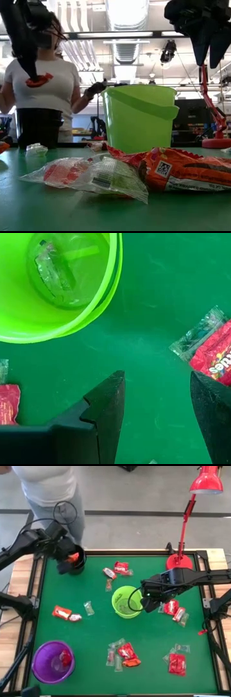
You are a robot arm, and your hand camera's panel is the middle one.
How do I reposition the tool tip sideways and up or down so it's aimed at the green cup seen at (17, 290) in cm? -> left: 14.8 centimeters; up: 3.4 centimeters
